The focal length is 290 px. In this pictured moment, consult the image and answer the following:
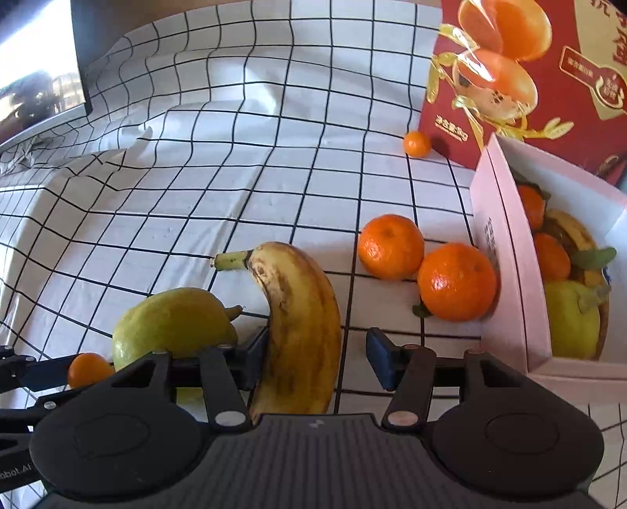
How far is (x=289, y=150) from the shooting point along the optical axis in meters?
0.287

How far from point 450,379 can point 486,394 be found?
0.022m

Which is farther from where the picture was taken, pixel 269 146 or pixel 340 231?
pixel 269 146

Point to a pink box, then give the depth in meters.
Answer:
(505, 274), 0.144 meters

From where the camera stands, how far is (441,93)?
238mm

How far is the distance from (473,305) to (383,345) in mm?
73

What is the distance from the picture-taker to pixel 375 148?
0.940 feet

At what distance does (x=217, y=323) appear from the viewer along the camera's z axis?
127 millimetres

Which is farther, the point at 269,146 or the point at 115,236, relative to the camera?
the point at 269,146

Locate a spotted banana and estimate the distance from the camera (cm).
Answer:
(301, 313), 14.0 cm

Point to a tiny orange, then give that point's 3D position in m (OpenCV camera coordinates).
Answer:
(416, 144), at (0.099, -0.120, 0.264)

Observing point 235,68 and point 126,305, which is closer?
point 126,305

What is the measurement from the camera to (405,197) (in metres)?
0.240

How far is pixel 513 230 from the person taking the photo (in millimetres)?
144

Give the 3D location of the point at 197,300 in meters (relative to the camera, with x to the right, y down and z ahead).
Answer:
(-0.056, 0.017, 0.128)

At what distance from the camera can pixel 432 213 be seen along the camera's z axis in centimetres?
22.8

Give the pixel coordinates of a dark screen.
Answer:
(38, 70)

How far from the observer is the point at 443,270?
0.493 feet

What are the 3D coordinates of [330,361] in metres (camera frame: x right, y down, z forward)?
(0.006, 0.045, 0.130)

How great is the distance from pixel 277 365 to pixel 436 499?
0.333ft

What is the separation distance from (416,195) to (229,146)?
198mm
